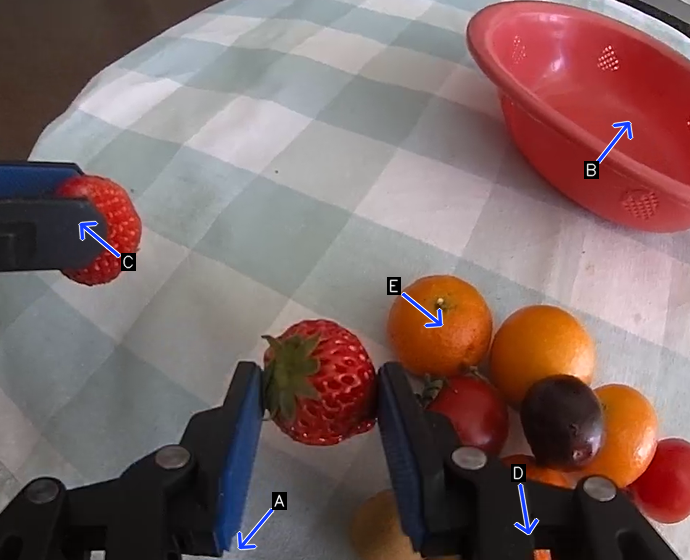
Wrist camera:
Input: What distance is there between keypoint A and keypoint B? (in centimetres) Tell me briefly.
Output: ~32.1 centimeters
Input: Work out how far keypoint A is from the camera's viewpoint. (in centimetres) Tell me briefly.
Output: Keypoint A sits about 12.6 centimeters away.
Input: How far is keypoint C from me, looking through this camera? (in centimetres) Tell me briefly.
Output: Its depth is about 9.7 centimeters.
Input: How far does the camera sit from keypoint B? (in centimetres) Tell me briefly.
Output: The depth is 24.4 centimeters.
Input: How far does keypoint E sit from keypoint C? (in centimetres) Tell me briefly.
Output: 11.2 centimeters or so.
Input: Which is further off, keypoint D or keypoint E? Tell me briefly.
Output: Keypoint E is further away.
